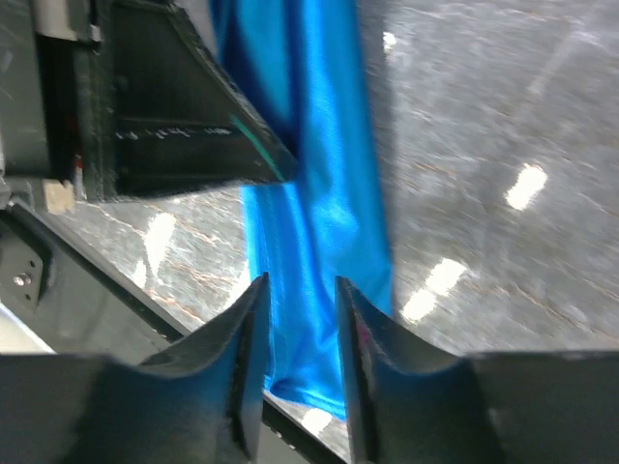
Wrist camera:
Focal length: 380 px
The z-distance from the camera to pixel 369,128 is 16.4 centimetres.
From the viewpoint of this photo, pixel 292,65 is 16.5 centimetres away.
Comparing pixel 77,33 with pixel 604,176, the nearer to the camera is pixel 77,33.
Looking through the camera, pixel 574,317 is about 15.7 centimetres away.
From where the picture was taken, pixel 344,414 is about 20.8 centimetres away.
